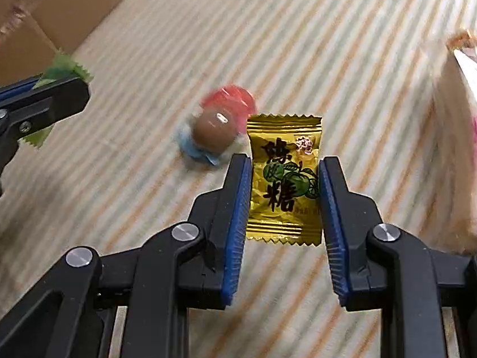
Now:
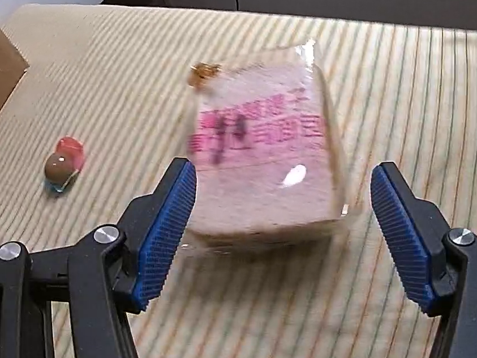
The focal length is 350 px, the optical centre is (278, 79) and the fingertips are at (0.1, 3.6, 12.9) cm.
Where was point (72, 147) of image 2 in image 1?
[240, 102]
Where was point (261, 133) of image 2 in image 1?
out of view
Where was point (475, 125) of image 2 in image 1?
out of view
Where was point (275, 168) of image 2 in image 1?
out of view
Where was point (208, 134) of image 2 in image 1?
out of view
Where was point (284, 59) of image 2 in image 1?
out of view
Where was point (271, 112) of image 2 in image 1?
out of view
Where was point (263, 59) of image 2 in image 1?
out of view
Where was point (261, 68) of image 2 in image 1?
out of view
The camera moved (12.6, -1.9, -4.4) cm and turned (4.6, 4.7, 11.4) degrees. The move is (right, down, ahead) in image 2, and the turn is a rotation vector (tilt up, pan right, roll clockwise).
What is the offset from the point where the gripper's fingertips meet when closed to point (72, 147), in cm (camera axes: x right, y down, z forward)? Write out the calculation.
In image 1: (240, 102)
Lens distortion: too large to triangulate
Depth by eye: about 22.6 cm
Right of the camera: about -15.4 cm
Down from the camera: about 5.1 cm
Offset = (right, down, depth) - fingertips = (-15.4, 5.1, 22.6) - (0.1, 3.6, 12.9) = (-15.5, 1.5, 9.7) cm
Between the fingers? no
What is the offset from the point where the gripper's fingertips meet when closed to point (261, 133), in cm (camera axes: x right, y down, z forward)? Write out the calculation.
In image 1: out of view, so can't triangulate
Depth by eye: about 17.4 cm
Right of the camera = (x - centre x) * depth / focal length = (261 - 278) * 17.4 / 350 = -0.8 cm
Down from the camera = (y - centre y) * depth / focal length = (133 - 79) * 17.4 / 350 = 2.7 cm
Offset = (right, down, depth) - fingertips = (-0.8, 2.7, 17.4) - (0.1, 3.6, 12.9) = (-0.9, -0.9, 4.5) cm
Between the fingers? no
